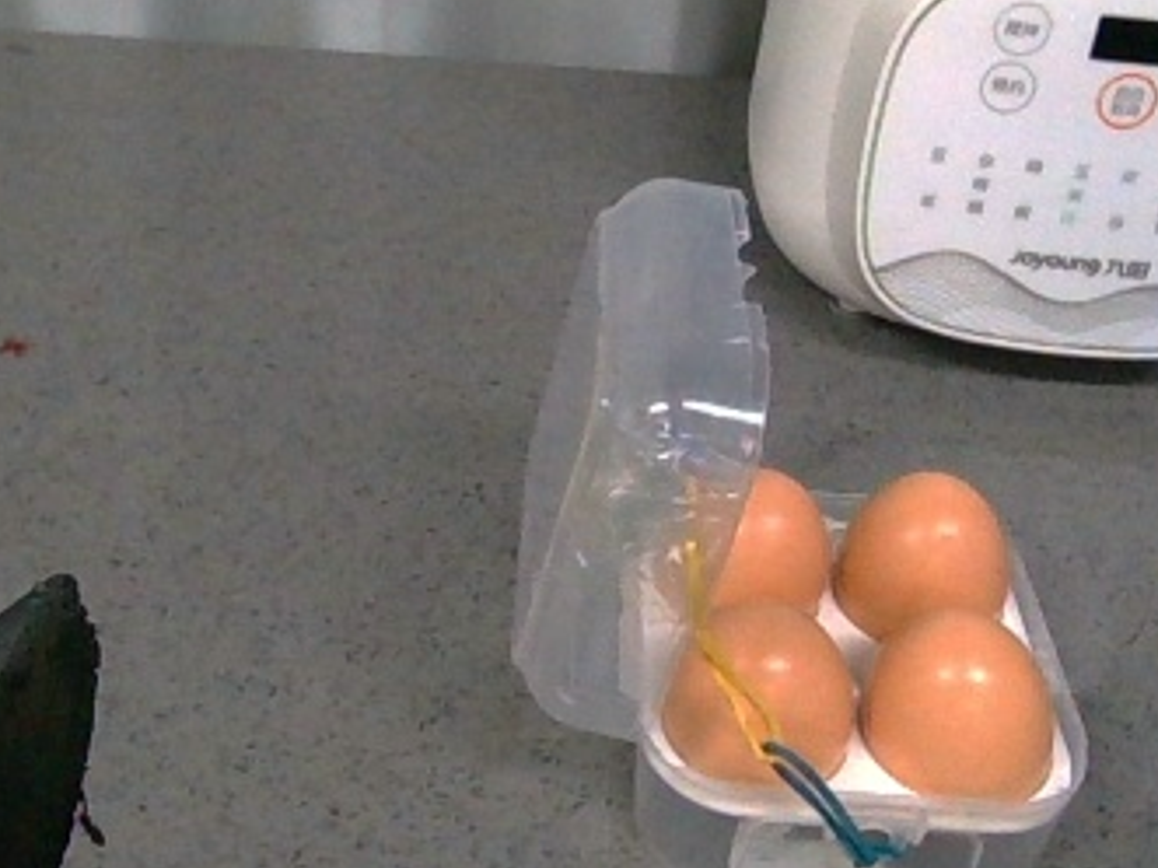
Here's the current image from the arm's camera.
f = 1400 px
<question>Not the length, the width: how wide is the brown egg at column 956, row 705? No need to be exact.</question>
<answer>About 4 cm.</answer>
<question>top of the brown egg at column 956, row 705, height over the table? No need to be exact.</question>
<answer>About 6 cm.</answer>
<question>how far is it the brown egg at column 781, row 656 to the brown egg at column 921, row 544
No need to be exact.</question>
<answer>About 6 cm.</answer>
